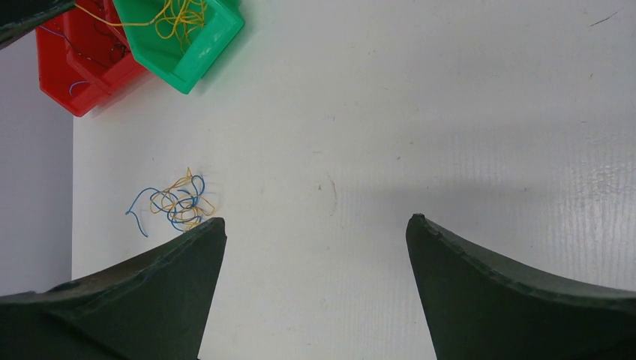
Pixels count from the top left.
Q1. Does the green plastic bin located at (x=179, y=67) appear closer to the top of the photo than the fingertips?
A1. Yes.

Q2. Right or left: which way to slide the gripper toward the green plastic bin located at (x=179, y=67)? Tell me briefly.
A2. Left!

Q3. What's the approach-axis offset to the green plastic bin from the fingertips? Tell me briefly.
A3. 0.263 m more.

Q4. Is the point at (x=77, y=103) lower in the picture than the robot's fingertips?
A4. No.

